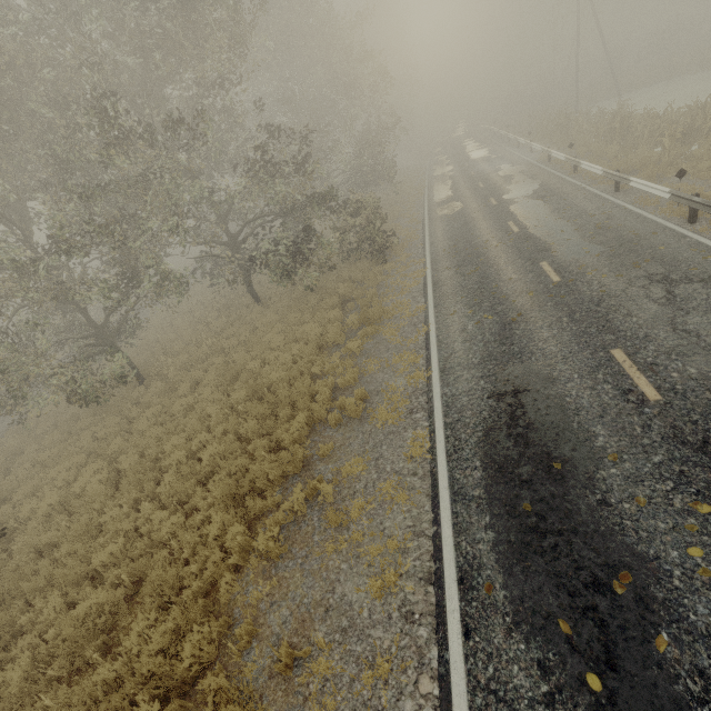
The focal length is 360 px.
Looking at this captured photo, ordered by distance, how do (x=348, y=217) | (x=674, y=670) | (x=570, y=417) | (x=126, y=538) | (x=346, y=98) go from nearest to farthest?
(x=674, y=670), (x=570, y=417), (x=126, y=538), (x=348, y=217), (x=346, y=98)

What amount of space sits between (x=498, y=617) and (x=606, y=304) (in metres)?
7.32

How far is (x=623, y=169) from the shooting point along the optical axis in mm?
16188

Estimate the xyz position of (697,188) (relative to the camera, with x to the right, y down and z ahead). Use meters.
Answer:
(11.79, -5.77, 12.27)

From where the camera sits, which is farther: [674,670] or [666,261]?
[666,261]

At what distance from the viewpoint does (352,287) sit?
1533cm

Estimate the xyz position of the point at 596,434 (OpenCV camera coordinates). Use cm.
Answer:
(392, 129, 579)

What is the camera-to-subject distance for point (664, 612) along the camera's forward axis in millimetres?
3818

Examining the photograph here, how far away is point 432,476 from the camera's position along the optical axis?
6.50 m

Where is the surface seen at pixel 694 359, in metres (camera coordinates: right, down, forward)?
(6.02, 0.07, 6.30)

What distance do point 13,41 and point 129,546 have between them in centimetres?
1461

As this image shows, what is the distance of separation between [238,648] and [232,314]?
1544 centimetres

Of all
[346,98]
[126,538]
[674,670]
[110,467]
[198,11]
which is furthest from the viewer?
[346,98]

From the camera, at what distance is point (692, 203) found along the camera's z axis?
10016mm

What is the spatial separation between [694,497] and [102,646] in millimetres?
9540

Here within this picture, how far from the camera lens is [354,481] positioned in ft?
23.4

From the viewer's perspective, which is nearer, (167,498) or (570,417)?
(570,417)

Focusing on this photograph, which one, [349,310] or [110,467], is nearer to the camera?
[110,467]

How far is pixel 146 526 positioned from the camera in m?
8.19

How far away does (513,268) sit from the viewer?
11.7 meters

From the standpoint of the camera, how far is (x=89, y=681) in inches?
214

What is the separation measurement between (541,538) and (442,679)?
2122 millimetres

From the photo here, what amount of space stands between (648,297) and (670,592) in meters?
6.61
